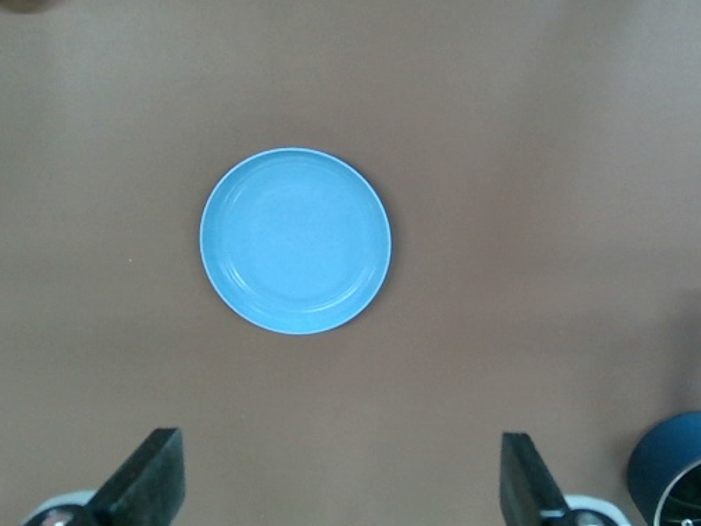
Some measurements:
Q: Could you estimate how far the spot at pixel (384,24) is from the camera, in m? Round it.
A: 0.53 m or so.
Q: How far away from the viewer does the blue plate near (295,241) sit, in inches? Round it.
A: Its depth is about 23 in.
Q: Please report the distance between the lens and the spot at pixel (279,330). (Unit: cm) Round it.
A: Somewhere near 61 cm.
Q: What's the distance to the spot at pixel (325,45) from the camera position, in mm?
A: Estimated at 542 mm.
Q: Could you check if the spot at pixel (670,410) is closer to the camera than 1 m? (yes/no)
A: Yes
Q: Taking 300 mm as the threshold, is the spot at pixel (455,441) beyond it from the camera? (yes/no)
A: Yes
